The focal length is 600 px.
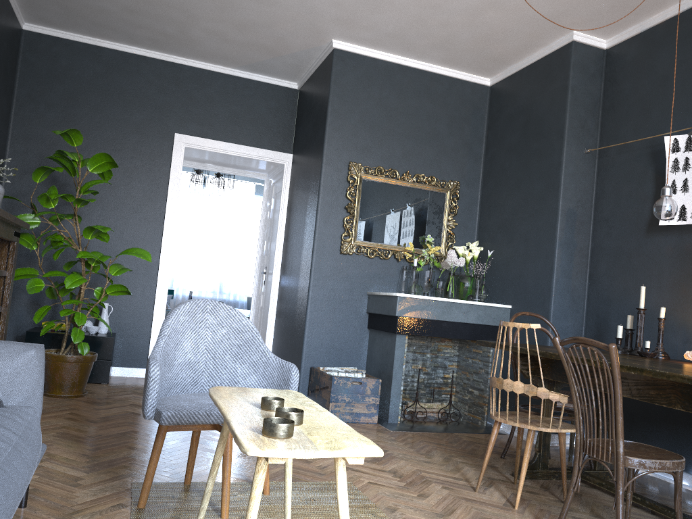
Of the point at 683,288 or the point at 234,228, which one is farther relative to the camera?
the point at 234,228

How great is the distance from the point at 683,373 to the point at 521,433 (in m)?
1.07

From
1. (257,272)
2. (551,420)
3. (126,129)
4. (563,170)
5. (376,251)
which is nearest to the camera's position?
(551,420)

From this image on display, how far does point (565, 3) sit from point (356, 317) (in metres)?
2.75

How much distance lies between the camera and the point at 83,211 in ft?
17.6

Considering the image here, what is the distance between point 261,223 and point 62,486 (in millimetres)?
4609

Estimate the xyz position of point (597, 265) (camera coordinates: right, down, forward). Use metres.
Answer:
(1.82, -0.03, 4.33)

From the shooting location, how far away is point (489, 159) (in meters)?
5.32

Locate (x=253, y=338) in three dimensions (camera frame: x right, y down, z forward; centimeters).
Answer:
(-41, 31, 268)

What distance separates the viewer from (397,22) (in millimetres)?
4520

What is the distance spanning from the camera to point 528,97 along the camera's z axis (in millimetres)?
4858

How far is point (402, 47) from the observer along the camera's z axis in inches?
195

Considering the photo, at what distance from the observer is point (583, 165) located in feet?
14.5

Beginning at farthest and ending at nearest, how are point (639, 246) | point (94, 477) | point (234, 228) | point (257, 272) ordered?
point (234, 228) > point (257, 272) > point (639, 246) > point (94, 477)

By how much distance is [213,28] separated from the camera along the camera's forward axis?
16.2 feet

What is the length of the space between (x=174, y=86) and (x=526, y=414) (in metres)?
4.36

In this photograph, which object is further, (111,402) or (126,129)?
(126,129)

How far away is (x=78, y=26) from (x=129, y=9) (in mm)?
717

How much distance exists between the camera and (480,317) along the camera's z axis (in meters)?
4.67

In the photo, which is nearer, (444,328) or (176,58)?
(444,328)

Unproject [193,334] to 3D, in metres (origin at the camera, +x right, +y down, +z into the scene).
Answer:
(-0.66, 0.29, 2.60)

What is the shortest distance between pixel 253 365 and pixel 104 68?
13.1ft

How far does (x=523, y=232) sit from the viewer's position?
4.72m
